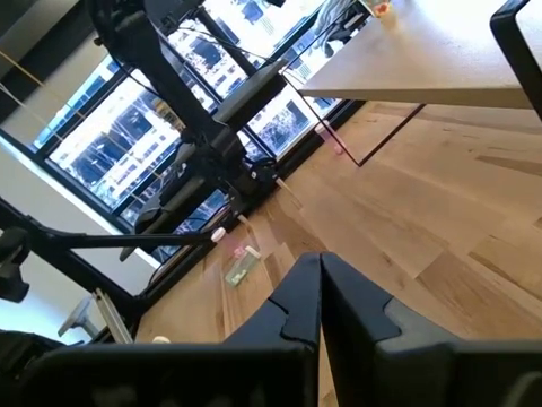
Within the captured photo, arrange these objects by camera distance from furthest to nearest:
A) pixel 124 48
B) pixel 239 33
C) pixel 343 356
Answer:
1. pixel 239 33
2. pixel 124 48
3. pixel 343 356

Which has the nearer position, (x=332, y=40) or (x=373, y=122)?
(x=373, y=122)

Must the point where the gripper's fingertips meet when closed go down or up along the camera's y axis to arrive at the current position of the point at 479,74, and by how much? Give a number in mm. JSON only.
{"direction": "up", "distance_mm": 82}

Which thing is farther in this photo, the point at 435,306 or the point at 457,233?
the point at 457,233

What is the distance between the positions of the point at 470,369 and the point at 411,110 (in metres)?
0.583

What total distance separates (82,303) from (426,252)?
1719 mm

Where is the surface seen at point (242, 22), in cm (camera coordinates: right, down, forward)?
(-24.7, -159.3, 322.1)

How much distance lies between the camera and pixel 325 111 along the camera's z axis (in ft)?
2.656

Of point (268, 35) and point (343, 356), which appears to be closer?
point (343, 356)

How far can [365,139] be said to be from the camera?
1.990 feet

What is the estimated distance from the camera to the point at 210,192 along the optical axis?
1.129 meters

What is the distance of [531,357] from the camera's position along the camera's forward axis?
34mm

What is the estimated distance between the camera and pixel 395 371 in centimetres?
5.0

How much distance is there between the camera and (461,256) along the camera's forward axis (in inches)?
11.57

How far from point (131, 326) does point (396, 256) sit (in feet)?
2.070

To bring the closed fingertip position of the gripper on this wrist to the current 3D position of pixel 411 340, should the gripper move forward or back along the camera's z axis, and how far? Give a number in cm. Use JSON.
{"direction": "back", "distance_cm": 5.1}

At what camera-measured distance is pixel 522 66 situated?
12.6 cm

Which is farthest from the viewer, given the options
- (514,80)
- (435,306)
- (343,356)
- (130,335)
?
(130,335)

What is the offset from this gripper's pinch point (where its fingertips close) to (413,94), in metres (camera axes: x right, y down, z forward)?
(0.073, -0.087, 0.115)

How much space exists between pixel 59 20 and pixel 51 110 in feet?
2.453

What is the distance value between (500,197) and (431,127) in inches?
7.80

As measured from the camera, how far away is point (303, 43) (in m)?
3.285

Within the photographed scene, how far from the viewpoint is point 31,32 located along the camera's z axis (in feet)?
10.270

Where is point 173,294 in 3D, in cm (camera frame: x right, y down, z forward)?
(-19.6, 18.4, 75.0)

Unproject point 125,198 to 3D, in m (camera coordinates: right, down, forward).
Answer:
(-1.381, -0.049, 3.571)

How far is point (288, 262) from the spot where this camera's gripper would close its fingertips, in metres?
0.395
